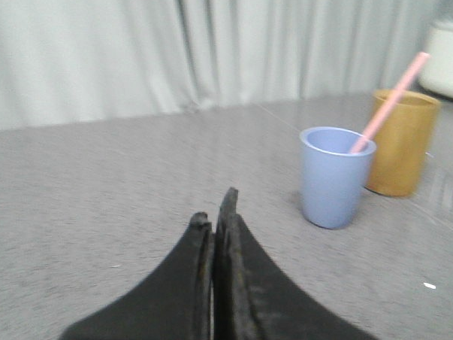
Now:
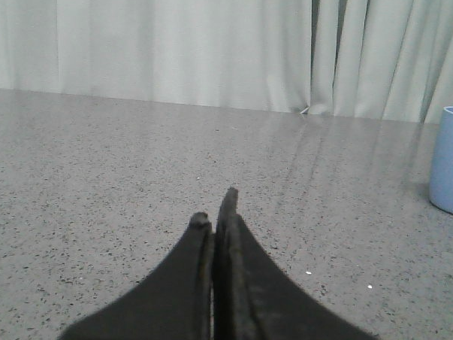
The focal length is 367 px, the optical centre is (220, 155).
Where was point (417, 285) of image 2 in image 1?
hidden
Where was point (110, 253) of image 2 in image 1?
out of view
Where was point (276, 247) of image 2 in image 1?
hidden
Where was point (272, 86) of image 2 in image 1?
[155, 88]
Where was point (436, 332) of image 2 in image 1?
out of view
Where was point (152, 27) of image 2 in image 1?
[3, 47]
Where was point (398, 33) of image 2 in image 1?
[267, 18]
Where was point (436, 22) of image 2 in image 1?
[299, 3]
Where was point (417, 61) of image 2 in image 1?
[288, 42]
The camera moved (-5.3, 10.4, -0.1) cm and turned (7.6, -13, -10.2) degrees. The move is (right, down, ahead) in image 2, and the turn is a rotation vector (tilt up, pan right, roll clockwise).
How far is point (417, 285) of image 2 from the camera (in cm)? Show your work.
In image 1: hidden, so can't triangulate
Estimated depth ≈ 27.5 cm
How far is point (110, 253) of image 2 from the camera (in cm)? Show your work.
In image 1: out of view, so can't triangulate
Estimated depth ≈ 27.4 cm
